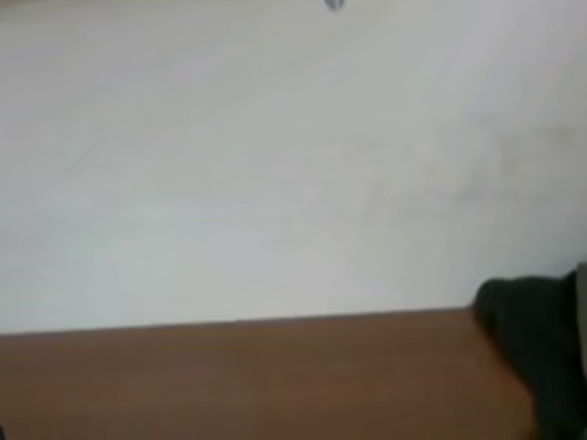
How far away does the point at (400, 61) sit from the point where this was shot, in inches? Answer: Approximately 22.0 inches.
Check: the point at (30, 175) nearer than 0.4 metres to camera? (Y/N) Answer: N.
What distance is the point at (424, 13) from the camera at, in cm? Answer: Approximately 54.1 centimetres.
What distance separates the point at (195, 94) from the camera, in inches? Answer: Approximately 23.3 inches.
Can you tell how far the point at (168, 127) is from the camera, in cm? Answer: Approximately 60.7 centimetres.
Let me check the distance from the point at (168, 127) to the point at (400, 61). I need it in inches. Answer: Approximately 9.3 inches.
